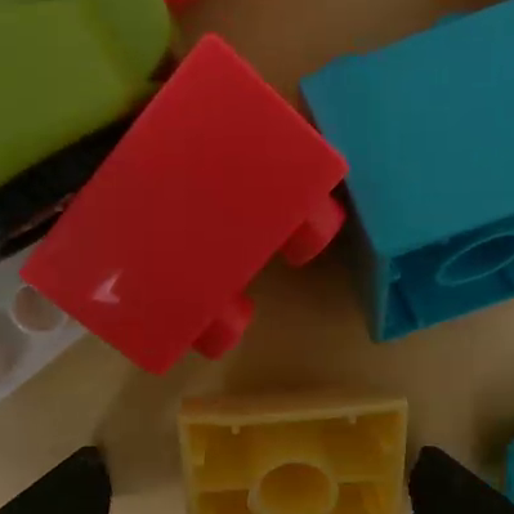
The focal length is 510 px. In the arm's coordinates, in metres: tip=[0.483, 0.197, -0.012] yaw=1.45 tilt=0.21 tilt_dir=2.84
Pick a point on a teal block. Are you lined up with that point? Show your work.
Teal block: pixel (469, 134)
Going straight down, the gripper lands at: (257, 476)
Gap right in the picture: about 0.024 m
Gap up in the picture: about 0.059 m
Picture right, in the arm's axes = (cos(yaw), sin(yaw)) = (cos(1.45), sin(1.45)) = (0.121, 0.993)
Picture up, in the arm's axes = (-sin(yaw), cos(yaw)) = (-0.993, 0.121)
Move = gap right * picture right + gap up * picture up = 0.024 * (0.121, 0.993) + 0.059 * (-0.993, 0.121) = (-0.056, 0.031) m
Target = tip + move = (0.483, 0.197) + (-0.056, 0.031) = (0.427, 0.228) m
Length of the move = sqrt((-0.056)^2 + 0.031^2) = 0.064 m
Lined up (within 0.02 m)? 0.064 >= 0.02, so no
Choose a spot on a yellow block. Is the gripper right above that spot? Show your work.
Yellow block: pixel (295, 494)
Going straight down, the gripper lands at: (257, 476)
Gap right in the picture: about 0.005 m
Gap up in the picture: about 0.007 m (measured parallel to the ground, though from here the point appears below the landing spot)
Picture right, in the arm's axes = (cos(yaw), sin(yaw)) = (cos(1.45), sin(1.45)) = (0.121, 0.993)
Picture up, in the arm's axes = (-sin(yaw), cos(yaw)) = (-0.993, 0.121)
Move = gap right * picture right + gap up * picture up = 0.005 * (0.121, 0.993) + 0.007 * (-0.993, 0.121) = (-0.006, 0.006) m
Target = tip + move = (0.483, 0.197) + (-0.006, 0.006) = (0.477, 0.203) m
Length of the move = sqrt((-0.006)^2 + 0.006^2) = 0.008 m
Lined up (within 0.02 m)? 0.008 < 0.02, so yes
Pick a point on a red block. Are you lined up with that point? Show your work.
Red block: pixel (193, 205)
Going straight down, the gripper lands at: (257, 476)
Gap right in the picture: about -0.007 m
Gap up in the picture: about 0.052 m
Picture right, in the arm's axes = (cos(yaw), sin(yaw)) = (cos(1.45), sin(1.45)) = (0.121, 0.993)
Picture up, in the arm's axes = (-sin(yaw), cos(yaw)) = (-0.993, 0.121)
Move = gap right * picture right + gap up * picture up = -0.007 * (0.121, 0.993) + 0.052 * (-0.993, 0.121) = (-0.052, -0.001) m
Target = tip + move = (0.483, 0.197) + (-0.052, -0.001) = (0.431, 0.196) m
Length of the move = sqrt((-0.052)^2 + (-0.001)^2) = 0.052 m
Lined up (within 0.02 m)? 0.052 >= 0.02, so no
